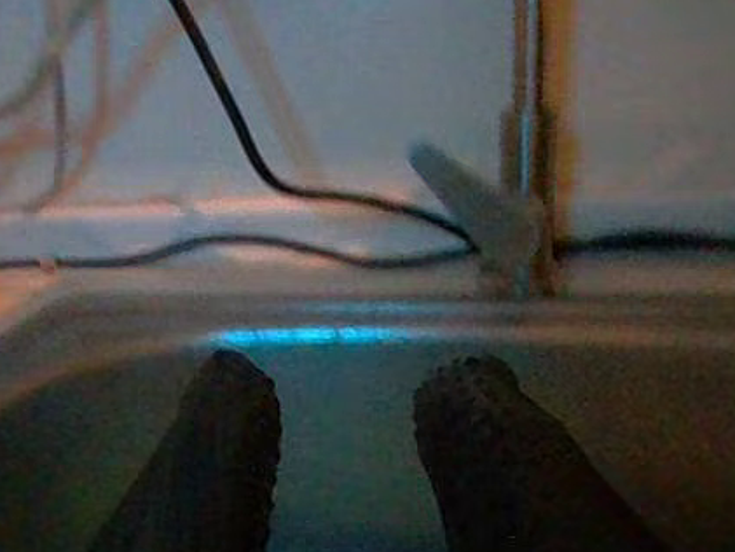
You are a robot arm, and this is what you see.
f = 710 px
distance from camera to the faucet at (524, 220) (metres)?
0.330
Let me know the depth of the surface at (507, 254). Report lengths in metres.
0.337
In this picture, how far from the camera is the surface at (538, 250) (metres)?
0.357
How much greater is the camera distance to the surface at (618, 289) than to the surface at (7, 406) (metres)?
0.060
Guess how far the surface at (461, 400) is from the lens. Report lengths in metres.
0.093
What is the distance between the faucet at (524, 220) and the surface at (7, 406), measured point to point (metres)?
0.254
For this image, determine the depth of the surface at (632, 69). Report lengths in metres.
0.376
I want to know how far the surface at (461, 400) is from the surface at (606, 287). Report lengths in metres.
0.296
